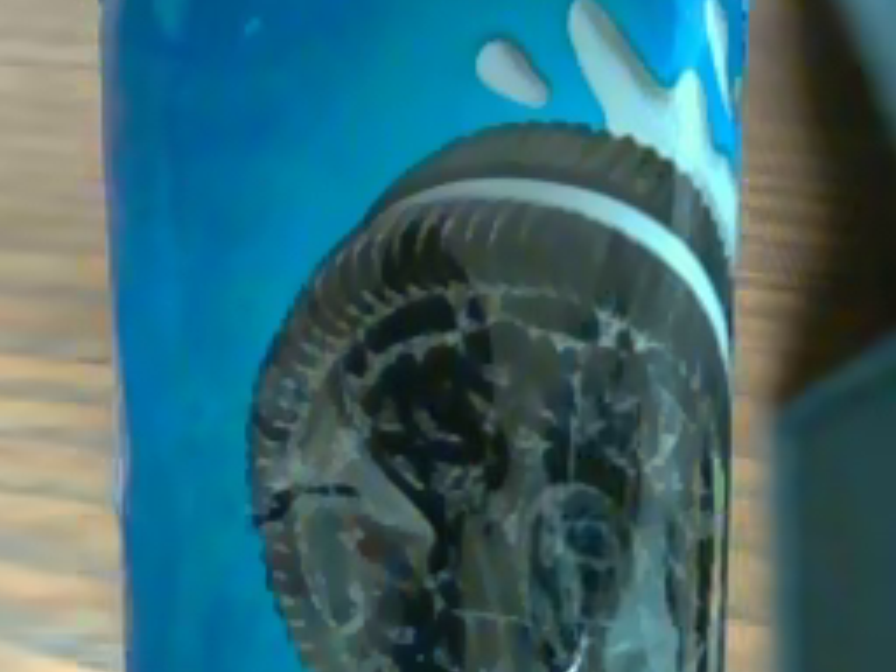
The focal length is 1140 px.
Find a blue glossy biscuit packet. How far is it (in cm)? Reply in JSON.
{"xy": [425, 33], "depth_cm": 6.0}
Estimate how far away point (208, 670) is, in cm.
6.3
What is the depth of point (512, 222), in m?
0.061
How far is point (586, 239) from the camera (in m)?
0.061
